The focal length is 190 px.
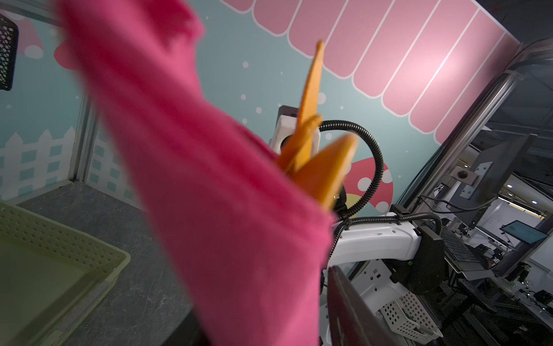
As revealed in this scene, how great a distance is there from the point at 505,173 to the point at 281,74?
581 millimetres

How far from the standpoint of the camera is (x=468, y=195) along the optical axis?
0.573 m

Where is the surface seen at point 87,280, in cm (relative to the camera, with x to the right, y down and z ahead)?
(-40.9, 22.4, 40.8)

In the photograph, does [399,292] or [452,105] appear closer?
[399,292]

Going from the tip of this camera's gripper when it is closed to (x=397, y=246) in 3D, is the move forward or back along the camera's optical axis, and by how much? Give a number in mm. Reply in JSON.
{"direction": "forward", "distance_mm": 223}

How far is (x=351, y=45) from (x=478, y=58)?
14.35 inches

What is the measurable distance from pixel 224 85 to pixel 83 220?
502 mm

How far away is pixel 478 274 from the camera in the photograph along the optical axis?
609 millimetres

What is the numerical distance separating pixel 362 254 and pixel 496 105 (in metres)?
0.622

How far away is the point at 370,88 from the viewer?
1.832 ft

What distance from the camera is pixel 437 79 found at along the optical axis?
1.823ft

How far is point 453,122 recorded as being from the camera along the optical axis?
59.5cm

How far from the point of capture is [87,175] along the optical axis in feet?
2.081

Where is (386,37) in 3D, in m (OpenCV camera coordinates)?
(0.287, -0.328, 0.521)

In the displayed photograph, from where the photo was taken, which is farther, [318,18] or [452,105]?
[452,105]

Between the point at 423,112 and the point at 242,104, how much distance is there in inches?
21.48

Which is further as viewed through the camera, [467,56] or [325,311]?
[467,56]

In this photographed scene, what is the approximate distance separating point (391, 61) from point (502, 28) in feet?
0.995

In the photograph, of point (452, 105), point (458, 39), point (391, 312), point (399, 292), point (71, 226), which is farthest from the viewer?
point (391, 312)

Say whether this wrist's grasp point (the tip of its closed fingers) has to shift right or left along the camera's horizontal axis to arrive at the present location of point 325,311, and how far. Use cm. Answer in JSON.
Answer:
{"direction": "right", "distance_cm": 11.6}

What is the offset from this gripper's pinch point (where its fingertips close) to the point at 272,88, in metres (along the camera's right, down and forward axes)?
(-0.023, -0.263, 0.465)

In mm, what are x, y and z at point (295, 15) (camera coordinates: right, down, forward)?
(40, -371, 506)

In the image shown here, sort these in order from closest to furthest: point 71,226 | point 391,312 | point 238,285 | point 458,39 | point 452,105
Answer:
point 238,285, point 71,226, point 458,39, point 452,105, point 391,312

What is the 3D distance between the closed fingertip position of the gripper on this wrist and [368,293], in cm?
36.9

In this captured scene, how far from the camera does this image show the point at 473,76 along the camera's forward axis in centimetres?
55.7

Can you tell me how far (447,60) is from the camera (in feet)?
1.775

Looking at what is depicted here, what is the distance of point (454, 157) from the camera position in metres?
0.597
